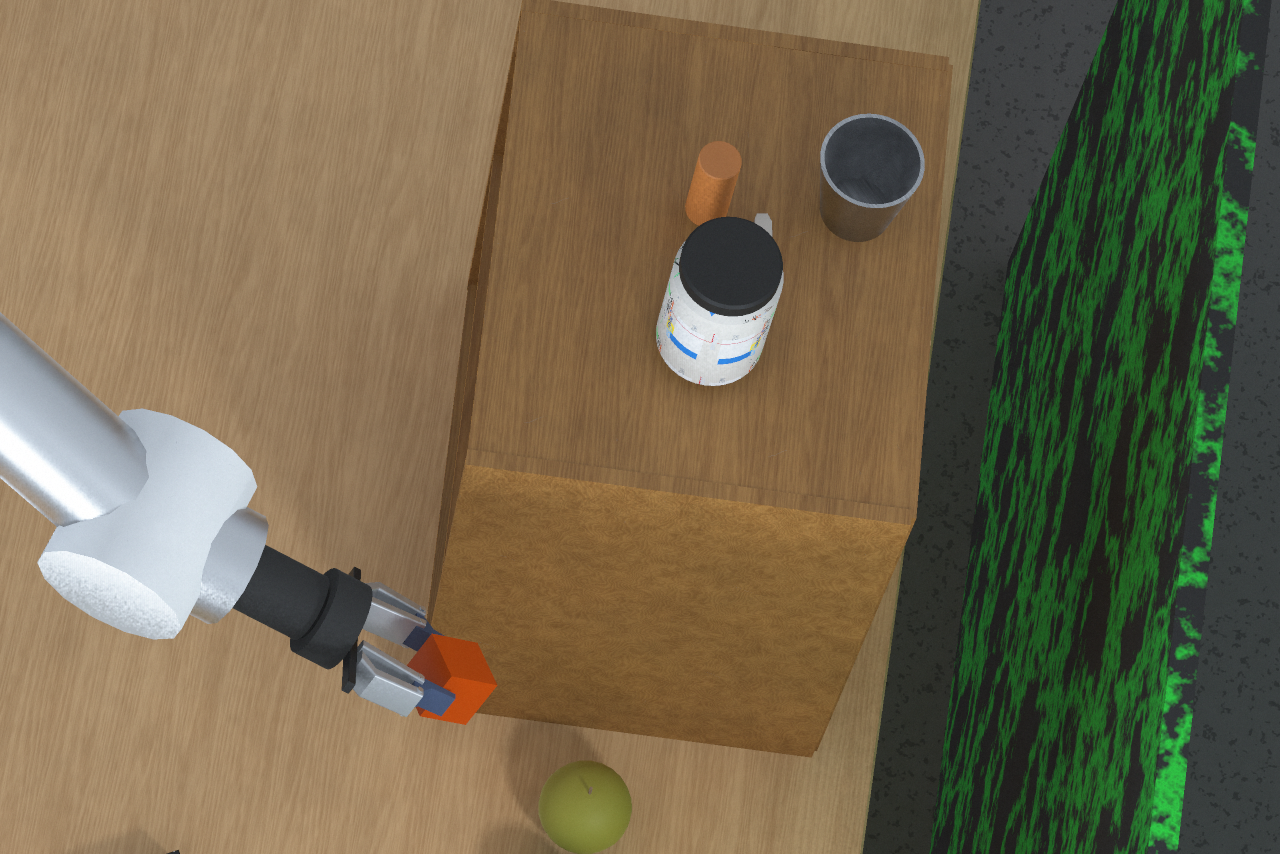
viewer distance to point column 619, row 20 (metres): 3.56
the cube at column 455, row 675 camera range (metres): 3.41
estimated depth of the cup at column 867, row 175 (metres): 3.53
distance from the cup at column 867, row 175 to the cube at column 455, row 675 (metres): 0.46
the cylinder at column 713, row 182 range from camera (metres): 3.44
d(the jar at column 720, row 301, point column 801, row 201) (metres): 0.20
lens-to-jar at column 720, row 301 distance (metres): 3.34
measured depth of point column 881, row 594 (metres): 3.56
